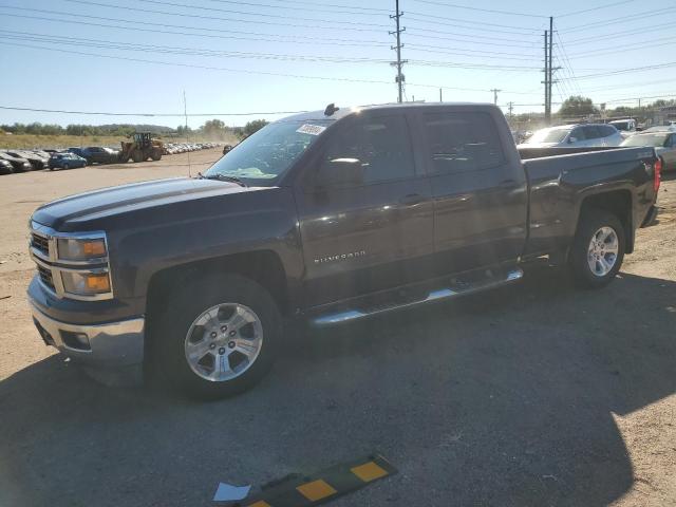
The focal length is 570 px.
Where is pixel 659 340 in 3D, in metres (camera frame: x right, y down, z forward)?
(2.74, 0.74, 4.82)

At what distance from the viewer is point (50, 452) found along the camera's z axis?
340 centimetres

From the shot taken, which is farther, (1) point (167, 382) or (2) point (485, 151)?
(2) point (485, 151)

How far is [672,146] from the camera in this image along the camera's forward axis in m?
17.0

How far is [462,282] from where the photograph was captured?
5.11 m

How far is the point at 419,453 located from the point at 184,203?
217 cm

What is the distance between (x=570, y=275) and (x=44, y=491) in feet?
17.2

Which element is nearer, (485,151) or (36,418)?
(36,418)

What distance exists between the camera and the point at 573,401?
380cm

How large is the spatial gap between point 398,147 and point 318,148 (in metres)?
0.77

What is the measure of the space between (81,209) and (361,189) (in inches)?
79.3

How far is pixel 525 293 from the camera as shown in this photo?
6270mm

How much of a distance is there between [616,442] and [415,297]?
1.88 meters

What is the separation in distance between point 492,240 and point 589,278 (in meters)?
1.59

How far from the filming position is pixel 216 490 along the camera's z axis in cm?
298

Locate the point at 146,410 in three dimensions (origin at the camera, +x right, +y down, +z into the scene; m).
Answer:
(-1.31, 1.07, 3.87)

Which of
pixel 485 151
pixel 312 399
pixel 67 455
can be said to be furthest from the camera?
pixel 485 151

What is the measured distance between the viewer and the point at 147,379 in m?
4.28

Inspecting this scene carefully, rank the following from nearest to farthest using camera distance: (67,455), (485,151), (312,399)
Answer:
(67,455)
(312,399)
(485,151)

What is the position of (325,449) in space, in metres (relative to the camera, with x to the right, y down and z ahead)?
(-0.07, 1.15, 3.33)

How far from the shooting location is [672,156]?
17141 mm

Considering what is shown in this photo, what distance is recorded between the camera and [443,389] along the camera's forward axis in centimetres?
404

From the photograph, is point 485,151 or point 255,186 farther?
point 485,151
